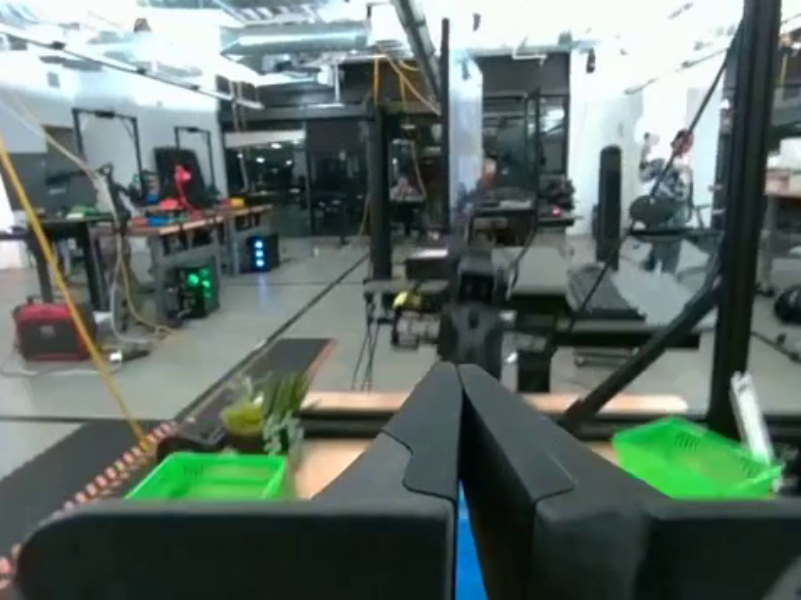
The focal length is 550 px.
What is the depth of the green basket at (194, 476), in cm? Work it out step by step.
Physical span ≈ 15.7 cm
Edges: (149, 476), (285, 476)
Span in the image = 285 − 149 = 136 px
Distance from the camera = focal length × physical span / span in the image = 550 × 15.7 / 136 = 63.5 cm
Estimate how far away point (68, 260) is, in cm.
396.7
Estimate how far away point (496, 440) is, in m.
0.075
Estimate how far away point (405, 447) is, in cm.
7.1
